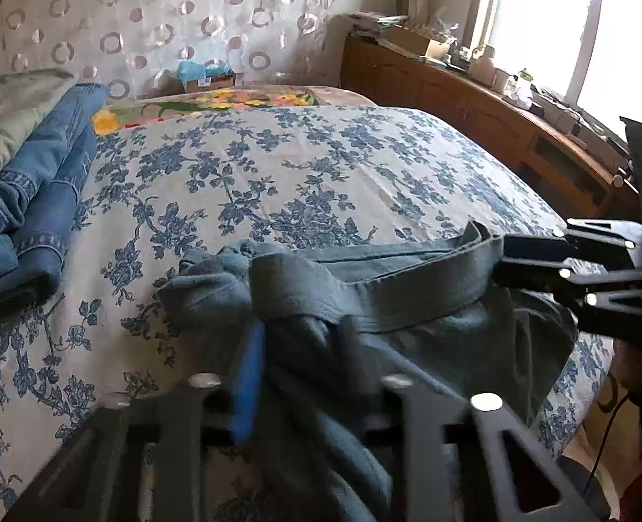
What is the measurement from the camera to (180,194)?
21.7cm

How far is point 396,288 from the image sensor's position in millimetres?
154

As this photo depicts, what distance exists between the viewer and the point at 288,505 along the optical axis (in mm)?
92

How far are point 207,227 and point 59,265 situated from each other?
106 millimetres

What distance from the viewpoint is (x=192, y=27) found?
1243 millimetres

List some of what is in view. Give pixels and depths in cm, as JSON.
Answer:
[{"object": "wooden cabinet", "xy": [454, 93], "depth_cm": 126.6}, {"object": "floral bedcover", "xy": [308, 167], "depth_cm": 27.1}]

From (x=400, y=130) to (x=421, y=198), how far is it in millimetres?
166

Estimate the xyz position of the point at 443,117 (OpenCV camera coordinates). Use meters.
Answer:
(0.657, -0.745, 1.380)

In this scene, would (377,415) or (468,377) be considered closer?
(377,415)

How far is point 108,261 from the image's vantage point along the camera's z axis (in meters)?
0.161

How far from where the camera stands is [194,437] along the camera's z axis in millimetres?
55

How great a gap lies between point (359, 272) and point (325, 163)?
141mm

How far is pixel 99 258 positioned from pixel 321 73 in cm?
210.2

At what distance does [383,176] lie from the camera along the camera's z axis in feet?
0.927

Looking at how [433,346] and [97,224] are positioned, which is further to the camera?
[97,224]

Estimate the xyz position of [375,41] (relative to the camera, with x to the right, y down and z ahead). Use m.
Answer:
(0.380, -1.407, 1.557)

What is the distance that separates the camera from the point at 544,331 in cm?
15.7

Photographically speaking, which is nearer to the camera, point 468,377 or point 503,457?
point 503,457
